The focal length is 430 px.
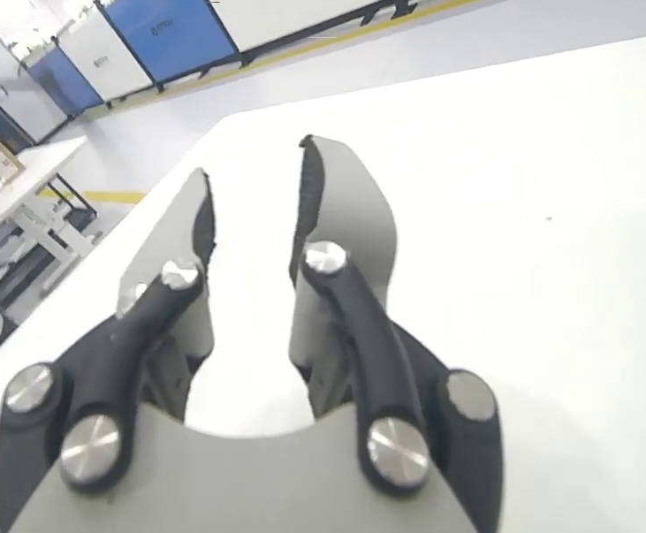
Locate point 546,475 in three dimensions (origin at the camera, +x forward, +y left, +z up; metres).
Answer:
(0.227, -0.100, -0.091)

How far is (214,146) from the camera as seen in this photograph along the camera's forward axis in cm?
64.5

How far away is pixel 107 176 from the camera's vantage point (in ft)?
8.532

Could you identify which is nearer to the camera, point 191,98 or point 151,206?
point 151,206

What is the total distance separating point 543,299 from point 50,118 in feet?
18.313

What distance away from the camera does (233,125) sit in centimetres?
66.9

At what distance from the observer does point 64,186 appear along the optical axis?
2.078 m

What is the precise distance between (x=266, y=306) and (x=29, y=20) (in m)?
6.089

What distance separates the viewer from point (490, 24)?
1736mm

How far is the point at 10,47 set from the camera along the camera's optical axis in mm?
3797

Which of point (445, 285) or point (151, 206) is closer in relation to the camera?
point (445, 285)

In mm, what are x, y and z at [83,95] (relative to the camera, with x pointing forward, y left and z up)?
(4019, 2786, 1991)

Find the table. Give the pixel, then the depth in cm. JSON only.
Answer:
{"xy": [614, 174], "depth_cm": 29.9}

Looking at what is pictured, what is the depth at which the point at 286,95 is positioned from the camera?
7.177 ft

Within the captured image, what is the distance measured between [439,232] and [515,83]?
19.4cm

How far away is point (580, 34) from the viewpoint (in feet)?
4.825

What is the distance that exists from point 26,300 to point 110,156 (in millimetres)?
1401

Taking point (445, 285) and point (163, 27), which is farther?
point (163, 27)
